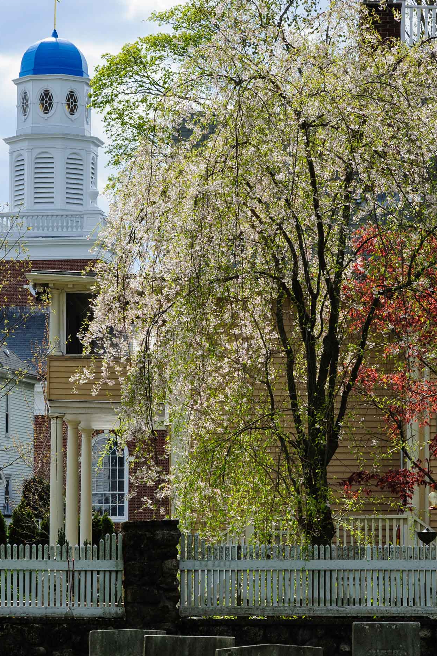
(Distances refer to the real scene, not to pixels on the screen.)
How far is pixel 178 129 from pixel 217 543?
5.00m

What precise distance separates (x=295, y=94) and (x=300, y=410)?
3.43m

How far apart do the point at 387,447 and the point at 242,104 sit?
12.6 m

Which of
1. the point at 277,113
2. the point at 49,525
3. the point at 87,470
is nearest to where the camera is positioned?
the point at 277,113

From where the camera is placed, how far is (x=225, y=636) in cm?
2135

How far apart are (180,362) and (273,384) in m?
4.08

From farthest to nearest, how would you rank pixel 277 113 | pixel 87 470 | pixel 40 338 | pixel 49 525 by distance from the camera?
pixel 40 338 → pixel 49 525 → pixel 87 470 → pixel 277 113

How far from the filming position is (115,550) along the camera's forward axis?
923 inches

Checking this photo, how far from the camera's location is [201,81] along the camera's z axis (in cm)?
2405

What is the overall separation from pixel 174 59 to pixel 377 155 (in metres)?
37.7

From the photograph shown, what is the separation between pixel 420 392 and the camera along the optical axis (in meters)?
26.7

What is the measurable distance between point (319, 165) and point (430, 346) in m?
2.94

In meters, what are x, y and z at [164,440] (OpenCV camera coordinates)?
(-1.09, 2.28, 46.06)

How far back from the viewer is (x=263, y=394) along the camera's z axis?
28820mm

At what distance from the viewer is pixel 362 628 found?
19.3m

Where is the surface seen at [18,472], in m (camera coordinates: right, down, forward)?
(-6.45, 4.68, 73.54)

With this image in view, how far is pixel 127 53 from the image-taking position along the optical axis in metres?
60.1

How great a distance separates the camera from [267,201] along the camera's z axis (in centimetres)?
2358

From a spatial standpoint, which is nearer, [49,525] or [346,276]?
[346,276]

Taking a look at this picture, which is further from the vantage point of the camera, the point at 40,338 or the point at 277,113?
the point at 40,338

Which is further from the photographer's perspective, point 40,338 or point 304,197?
point 40,338

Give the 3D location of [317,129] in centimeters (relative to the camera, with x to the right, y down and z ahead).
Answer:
(103, -206, 2367)

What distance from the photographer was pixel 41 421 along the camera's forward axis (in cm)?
6629
